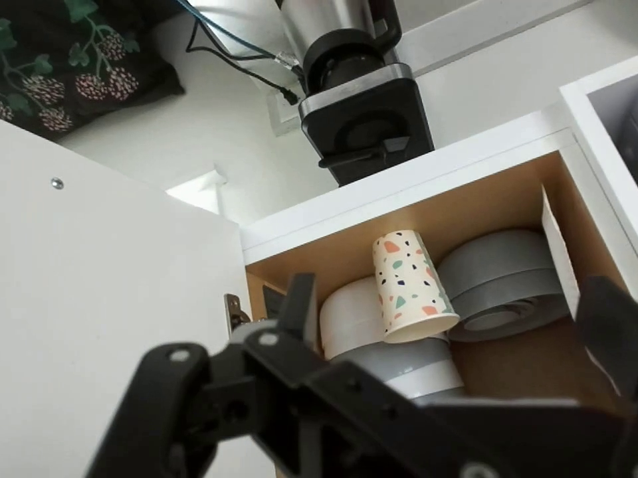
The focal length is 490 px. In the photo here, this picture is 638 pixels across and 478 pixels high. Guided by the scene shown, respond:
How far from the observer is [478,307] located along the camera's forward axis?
1.853 ft

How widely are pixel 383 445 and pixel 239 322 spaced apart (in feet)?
1.409

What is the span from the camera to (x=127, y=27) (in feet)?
3.805

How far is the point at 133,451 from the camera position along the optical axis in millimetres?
84

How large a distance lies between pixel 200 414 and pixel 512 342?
0.689 metres

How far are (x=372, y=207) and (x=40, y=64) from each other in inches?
39.67

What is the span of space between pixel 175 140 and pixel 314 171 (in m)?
0.386

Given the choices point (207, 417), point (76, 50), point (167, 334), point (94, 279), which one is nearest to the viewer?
point (207, 417)

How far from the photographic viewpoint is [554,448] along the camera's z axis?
3.23 inches

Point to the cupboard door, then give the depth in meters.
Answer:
[92, 278], 0.361 meters

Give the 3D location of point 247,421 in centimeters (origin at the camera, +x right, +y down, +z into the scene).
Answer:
(-1.7, 4.3, 11.6)

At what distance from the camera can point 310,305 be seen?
0.137 metres

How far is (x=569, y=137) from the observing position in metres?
0.453

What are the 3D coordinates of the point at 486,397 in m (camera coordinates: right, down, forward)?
(0.250, 0.236, 0.707)

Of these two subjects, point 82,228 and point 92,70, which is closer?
point 82,228

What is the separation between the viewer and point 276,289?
0.627m

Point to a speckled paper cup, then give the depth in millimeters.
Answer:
(407, 282), 516 millimeters

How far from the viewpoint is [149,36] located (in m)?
1.220

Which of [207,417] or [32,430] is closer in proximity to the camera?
[207,417]
